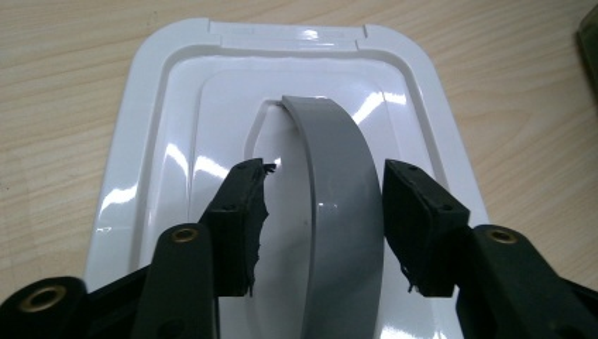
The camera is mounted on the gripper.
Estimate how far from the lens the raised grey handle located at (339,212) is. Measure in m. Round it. 0.08 metres
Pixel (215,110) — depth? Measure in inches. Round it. 6 inches
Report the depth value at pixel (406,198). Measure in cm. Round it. 8 centimetres
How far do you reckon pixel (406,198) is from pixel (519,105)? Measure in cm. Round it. 16 centimetres
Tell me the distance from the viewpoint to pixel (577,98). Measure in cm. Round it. 19 centimetres
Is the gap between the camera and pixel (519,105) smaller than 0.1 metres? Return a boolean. False
